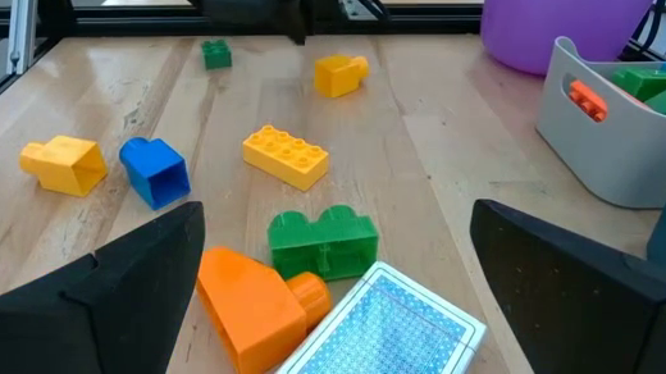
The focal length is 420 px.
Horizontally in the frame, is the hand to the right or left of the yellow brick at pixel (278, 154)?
right

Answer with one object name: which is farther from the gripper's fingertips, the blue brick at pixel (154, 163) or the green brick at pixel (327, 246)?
the blue brick

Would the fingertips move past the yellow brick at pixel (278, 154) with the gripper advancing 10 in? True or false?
true

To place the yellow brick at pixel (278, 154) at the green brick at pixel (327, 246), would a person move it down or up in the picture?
down

